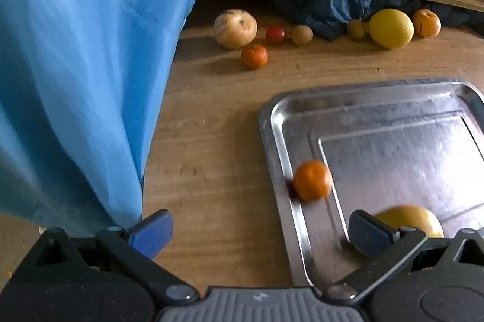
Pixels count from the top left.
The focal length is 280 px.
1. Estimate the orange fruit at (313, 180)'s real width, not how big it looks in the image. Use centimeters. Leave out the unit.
3.3
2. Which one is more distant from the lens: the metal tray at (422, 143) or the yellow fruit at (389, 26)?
yellow fruit
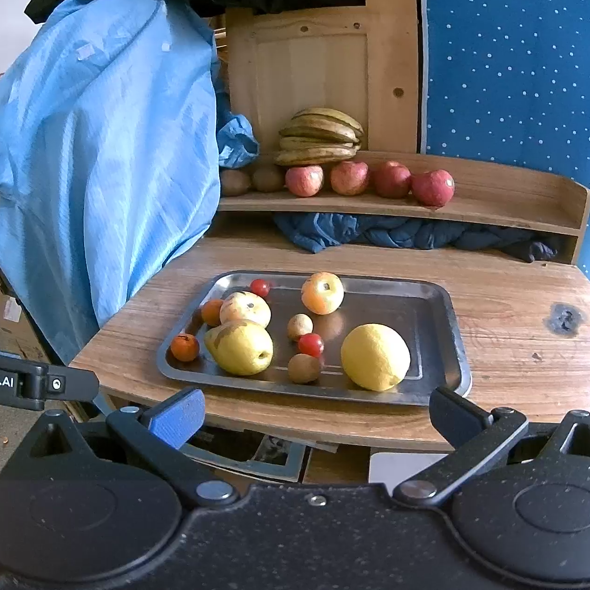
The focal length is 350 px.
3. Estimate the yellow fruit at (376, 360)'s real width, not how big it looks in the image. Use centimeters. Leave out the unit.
6.0
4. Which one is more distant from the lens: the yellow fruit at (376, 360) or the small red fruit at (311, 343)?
small red fruit
